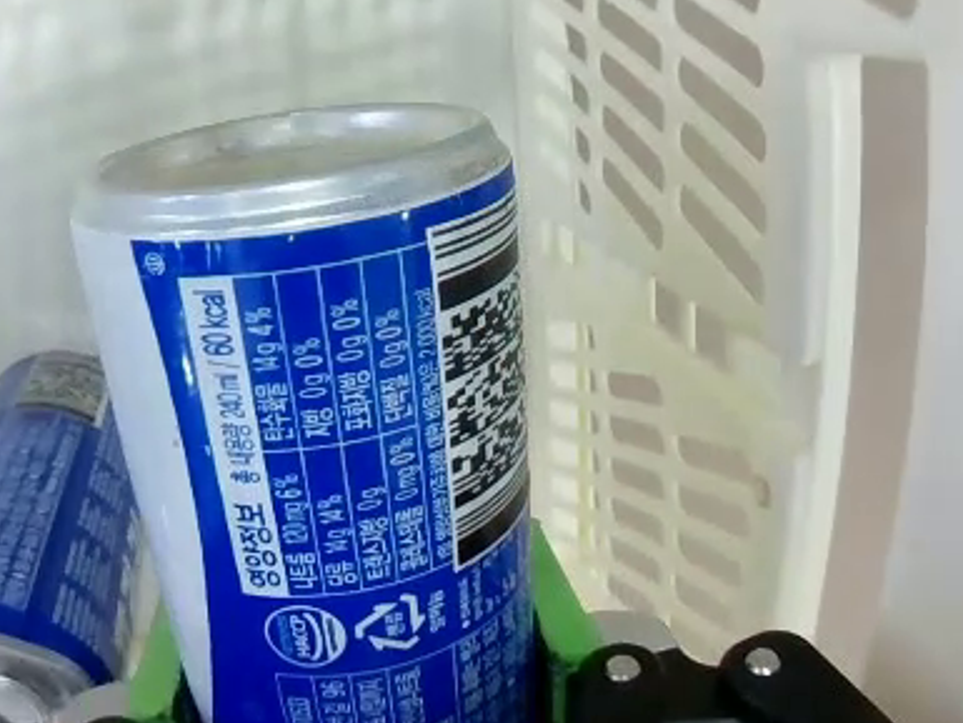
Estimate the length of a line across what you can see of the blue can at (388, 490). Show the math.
Real size ≈ 4.5 cm
Opposite edges: (138, 500), (528, 486)
Size in pixels = √((528 - 138)² + (500 - 486)²) = 390 px
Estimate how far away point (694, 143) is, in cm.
14.9
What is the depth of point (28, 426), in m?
0.19
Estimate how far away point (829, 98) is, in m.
0.11
